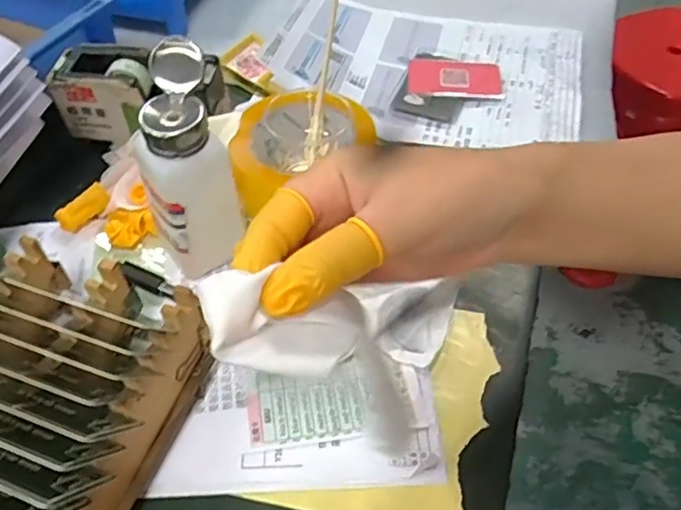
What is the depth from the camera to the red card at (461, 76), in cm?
55.4
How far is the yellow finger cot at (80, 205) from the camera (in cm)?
46.0
